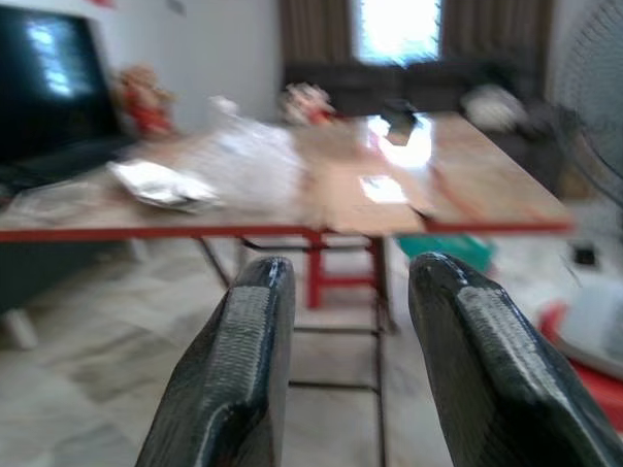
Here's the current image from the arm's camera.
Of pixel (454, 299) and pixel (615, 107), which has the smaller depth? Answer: Pixel (454, 299)
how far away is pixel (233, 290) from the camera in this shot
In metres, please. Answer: Around 0.073 meters
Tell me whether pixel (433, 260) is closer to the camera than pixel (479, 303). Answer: No
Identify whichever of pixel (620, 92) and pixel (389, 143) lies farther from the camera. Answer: Pixel (389, 143)
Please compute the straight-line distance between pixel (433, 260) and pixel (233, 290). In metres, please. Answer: Around 0.043 meters
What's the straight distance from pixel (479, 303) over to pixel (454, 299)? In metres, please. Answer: Around 0.005 meters
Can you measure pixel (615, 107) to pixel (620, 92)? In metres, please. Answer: Around 0.018 meters
